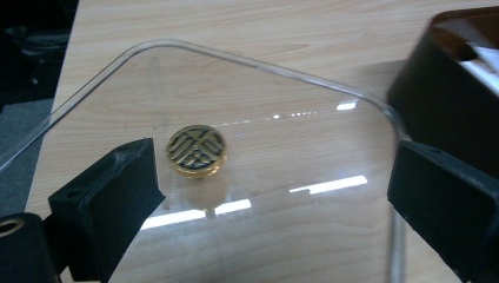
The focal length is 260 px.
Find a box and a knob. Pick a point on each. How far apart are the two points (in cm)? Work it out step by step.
Box: at (447, 83), depth ≈ 15.9 cm
Knob: at (195, 149), depth ≈ 14.2 cm
Difference in the image plane ≈ 15.9 cm
Depth difference = 15.9 - 14.2 = 1.7 cm
Distance = √(difference in the image plane² + depth difference²) = √(15.9² + 1.7²) = 16.0 cm
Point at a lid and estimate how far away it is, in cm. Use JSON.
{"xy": [283, 89], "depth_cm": 22.3}
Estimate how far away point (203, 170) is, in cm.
13.6
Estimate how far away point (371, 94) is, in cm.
22.4
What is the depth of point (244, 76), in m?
0.232
